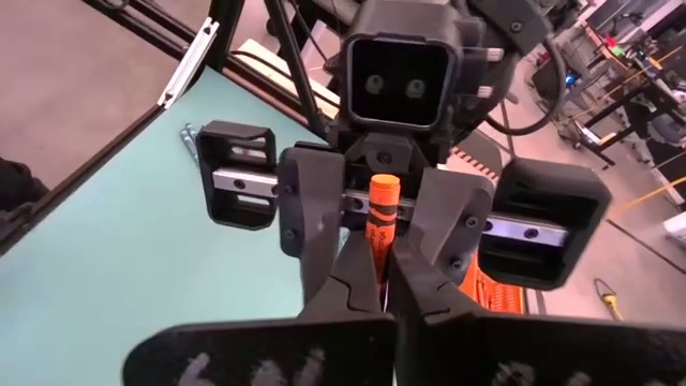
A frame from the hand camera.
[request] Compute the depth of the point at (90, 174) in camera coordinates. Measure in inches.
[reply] Around 16.3 inches.
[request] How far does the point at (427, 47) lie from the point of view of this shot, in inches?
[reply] Estimated at 6.2 inches.
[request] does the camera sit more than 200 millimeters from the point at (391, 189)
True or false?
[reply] false
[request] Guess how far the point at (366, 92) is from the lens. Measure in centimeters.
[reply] The camera is 17.7 centimeters from the point at (366, 92).
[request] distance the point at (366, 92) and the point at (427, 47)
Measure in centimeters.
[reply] It comes to 3.6 centimeters.
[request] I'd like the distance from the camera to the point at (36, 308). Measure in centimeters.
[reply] The point at (36, 308) sits about 32.6 centimeters away.
